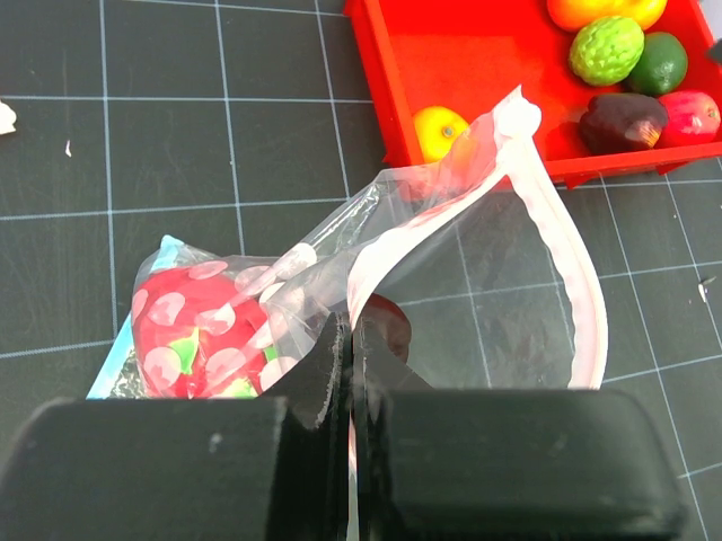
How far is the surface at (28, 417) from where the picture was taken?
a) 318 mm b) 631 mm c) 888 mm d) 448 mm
a) 318 mm

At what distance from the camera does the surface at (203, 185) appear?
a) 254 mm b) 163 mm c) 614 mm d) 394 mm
d) 394 mm

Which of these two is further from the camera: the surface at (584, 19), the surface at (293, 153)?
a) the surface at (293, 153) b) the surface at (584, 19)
b) the surface at (584, 19)

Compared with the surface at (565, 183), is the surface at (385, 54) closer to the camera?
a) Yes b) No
a) Yes

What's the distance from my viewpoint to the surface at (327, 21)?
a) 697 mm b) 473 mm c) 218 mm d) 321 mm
b) 473 mm

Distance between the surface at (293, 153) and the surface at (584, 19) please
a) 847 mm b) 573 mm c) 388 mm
c) 388 mm

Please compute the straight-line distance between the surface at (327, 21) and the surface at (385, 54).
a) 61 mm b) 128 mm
b) 128 mm

